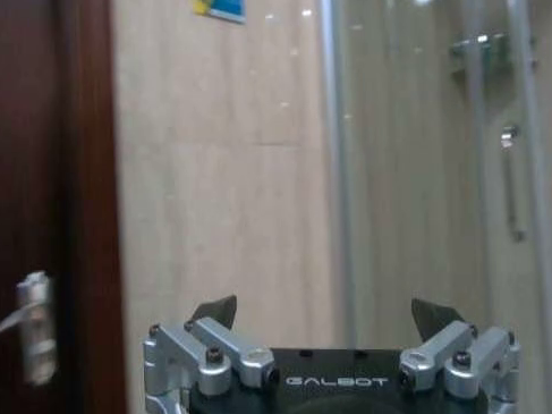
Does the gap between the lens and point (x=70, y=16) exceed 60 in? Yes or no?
No
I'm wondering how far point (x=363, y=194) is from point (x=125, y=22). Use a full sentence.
The Euclidean distance from point (x=125, y=22) to point (x=363, y=194) measures 23.1 in.
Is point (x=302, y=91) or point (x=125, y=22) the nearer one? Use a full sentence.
In the comparison between point (x=302, y=91) and point (x=125, y=22), the closer to the camera is point (x=125, y=22).
